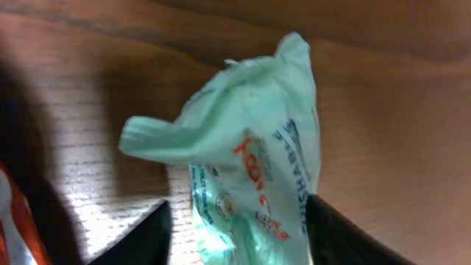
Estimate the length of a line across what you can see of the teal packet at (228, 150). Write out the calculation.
Real span ≈ 8.5 cm
Endpoints: (124, 153), (319, 148)
Apparent span = √((319 - 124)² + (153 - 148)²) = 195 px
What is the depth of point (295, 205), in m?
0.09
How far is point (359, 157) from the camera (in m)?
0.14
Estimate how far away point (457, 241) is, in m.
0.19
